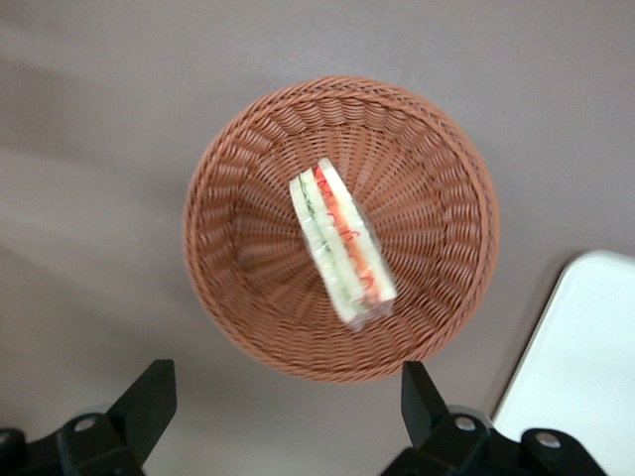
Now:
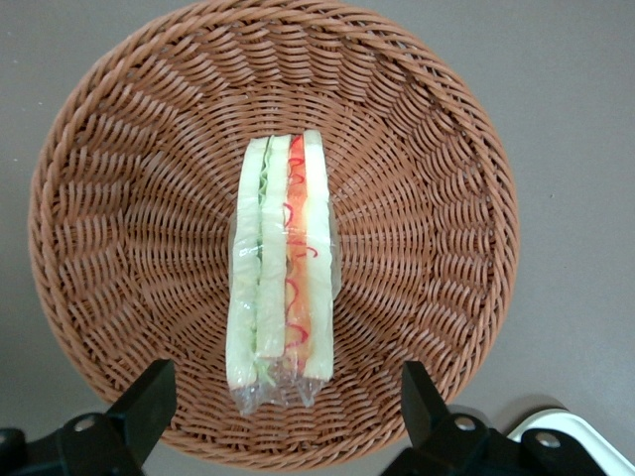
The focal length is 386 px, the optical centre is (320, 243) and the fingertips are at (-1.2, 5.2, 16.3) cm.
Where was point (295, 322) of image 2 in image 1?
[363, 275]
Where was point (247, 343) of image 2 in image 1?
[343, 297]
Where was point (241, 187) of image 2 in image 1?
[298, 214]
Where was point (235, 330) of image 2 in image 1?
[334, 293]
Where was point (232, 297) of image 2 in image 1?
[324, 278]
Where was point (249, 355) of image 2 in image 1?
[346, 303]
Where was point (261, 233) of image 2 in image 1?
[323, 236]
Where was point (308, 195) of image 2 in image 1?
[338, 202]
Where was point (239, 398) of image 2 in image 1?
[352, 326]
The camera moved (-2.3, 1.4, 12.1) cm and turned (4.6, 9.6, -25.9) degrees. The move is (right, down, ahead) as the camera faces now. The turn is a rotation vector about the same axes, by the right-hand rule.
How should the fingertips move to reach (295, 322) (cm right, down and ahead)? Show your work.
In image 1: (363, 275)
Lens distortion: small
Without the rotation = (363, 275) rotated by (-4.6, -9.6, 25.9) degrees = (275, 307)
Shift in x = 275 - 295 = -20 px
Pixels from centre = 275 - 320 = -45 px
Depth = (focal length * move right - pixels from centre * move ahead) / shift = (386 * (-2.3) - (-45) * 12.1) / (-20) = (-887.8 - (-544.5)) / (-20) = -343.3 / (-20) = 17.2 cm
Right of the camera = (x - centre x) * depth / focal length = (295 - 320) * 17.2 / 386 = -1.1 cm
Down from the camera = (y - centre y) * depth / focal length = (322 - 243) * 17.2 / 386 = 3.5 cm
From the fingertips = (right, down, depth) - fingertips = (-1.1, 3.5, 17.2) - (-1.2, 5.2, 16.3) = (0.1, -1.7, 0.9) cm
If I closed now, would that point be between the fingertips? maybe
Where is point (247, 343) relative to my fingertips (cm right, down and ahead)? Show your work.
In image 1: (343, 297)
Lens distortion: small
Without the rotation = (343, 297) rotated by (-4.6, -9.6, 25.9) degrees = (246, 319)
Shift in y = 319 - 343 = -24 px
Pixels from centre = 319 - 243 = 76 px
Depth = (focal length * move down - pixels from centre * move ahead) / shift = (386 * 1.4 - 76 * 12.1) / (-24) = (540.4 - 919.6) / (-24) = -379.2 / (-24) = 15.8 cm
Right of the camera = (x - centre x) * depth / focal length = (247 - 320) * 15.8 / 386 = -3.0 cm
Down from the camera = (y - centre y) * depth / focal length = (343 - 243) * 15.8 / 386 = 4.1 cm
From the fingertips = (right, down, depth) - fingertips = (-3.0, 4.1, 15.8) - (-1.2, 5.2, 16.3) = (-1.8, -1.1, -0.5) cm
If I closed now, would that point be between the fingertips? maybe
